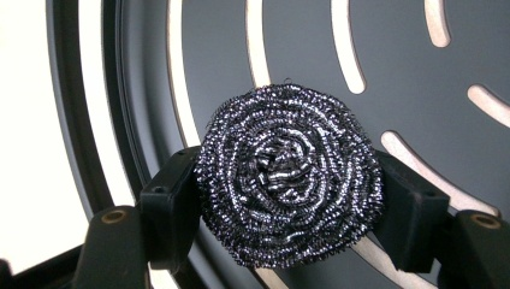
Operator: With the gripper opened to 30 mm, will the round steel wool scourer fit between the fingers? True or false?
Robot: False
